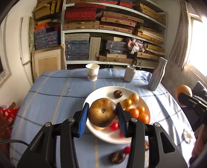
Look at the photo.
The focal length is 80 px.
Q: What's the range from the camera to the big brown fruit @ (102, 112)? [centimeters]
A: Roughly 10.1 centimeters.
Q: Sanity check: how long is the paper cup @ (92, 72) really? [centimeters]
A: 10.0 centimeters or so.
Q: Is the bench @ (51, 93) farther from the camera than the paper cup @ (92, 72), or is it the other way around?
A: The more distant is the paper cup.
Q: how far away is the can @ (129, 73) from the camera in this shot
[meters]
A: 0.447 meters or so.
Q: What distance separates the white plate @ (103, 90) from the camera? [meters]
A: It's about 0.352 meters away.
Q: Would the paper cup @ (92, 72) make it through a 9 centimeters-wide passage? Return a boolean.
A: True
